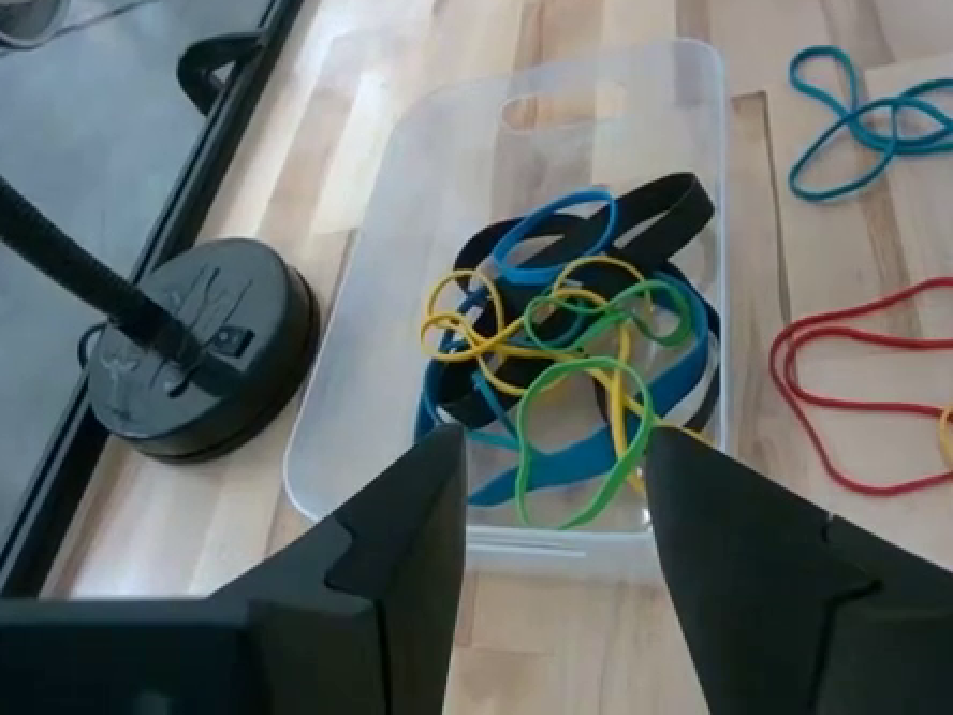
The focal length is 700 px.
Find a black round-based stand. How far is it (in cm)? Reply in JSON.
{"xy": [185, 406], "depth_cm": 33.5}
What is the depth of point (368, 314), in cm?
36.5
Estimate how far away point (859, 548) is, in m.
0.067
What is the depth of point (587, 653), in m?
0.238
